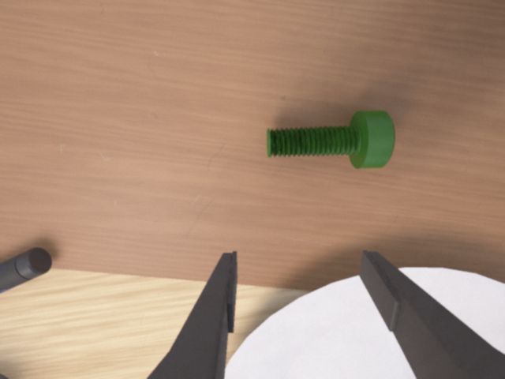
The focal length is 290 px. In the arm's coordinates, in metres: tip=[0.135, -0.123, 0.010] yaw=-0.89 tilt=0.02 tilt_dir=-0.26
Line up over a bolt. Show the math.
Bolt: pixel (355, 140)
Going straight down, the gripper lands at: (281, 205)
Error right in the image ≈ 0.034 m
Error up in the image ≈ 0.045 m
Image right, in the arm's axes = (cos(yaw), sin(yaw)) = (cos(-0.89), sin(-0.89)) = (0.629, -0.777)
Image up, in the arm's axes = (-sin(yaw), cos(yaw)) = (0.777, 0.629)
Move = error right × image right + error up × image up = 0.034 × (0.629, -0.777) + 0.045 × (0.777, 0.629) = (0.056, 0.002) m
New position = tip + move = (0.135, -0.123) + (0.056, 0.002) = (0.191, -0.121) m
Distance to move = √(0.056² + 0.002²) = 0.056 m
Lined up already (within 0.02 m)? 0.056 ≥ 0.02, so no
